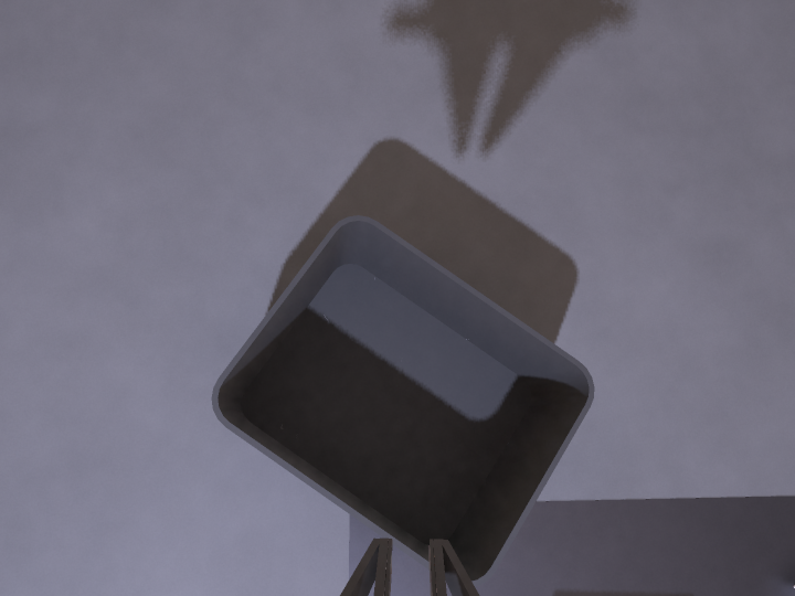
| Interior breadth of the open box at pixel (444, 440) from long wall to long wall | 4.1 inches |
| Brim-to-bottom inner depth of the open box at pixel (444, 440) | 2.9 inches |
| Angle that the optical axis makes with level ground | 77° |
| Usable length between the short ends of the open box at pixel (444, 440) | 5.2 inches |
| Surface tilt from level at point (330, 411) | 0° |
